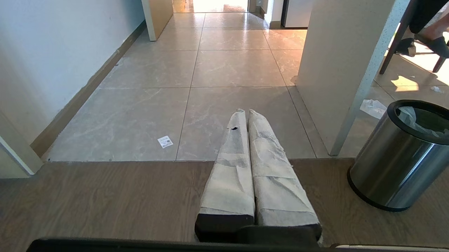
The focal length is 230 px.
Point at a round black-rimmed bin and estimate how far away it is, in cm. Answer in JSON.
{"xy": [402, 156], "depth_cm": 67.9}
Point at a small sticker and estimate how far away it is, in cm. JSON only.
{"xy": [164, 140], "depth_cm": 109.3}
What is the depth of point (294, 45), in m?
2.01
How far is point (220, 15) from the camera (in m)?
2.79
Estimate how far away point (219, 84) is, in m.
1.49
